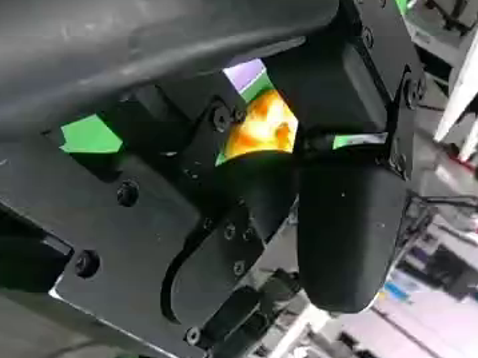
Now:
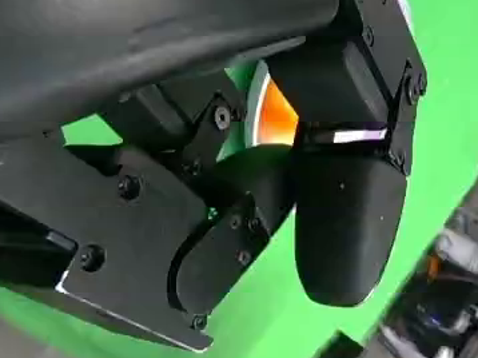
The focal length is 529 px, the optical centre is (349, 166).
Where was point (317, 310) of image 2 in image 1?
hidden
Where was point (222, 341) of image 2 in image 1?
hidden
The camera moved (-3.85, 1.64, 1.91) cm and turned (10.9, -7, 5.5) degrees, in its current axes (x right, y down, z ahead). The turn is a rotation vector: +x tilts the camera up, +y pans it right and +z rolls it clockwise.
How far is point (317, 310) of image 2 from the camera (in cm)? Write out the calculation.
Match in image 1: hidden, so can't triangulate
Estimated depth ≈ 61.4 cm
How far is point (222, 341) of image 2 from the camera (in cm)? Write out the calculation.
Match in image 1: hidden, so can't triangulate
Estimated depth ≈ 45.9 cm
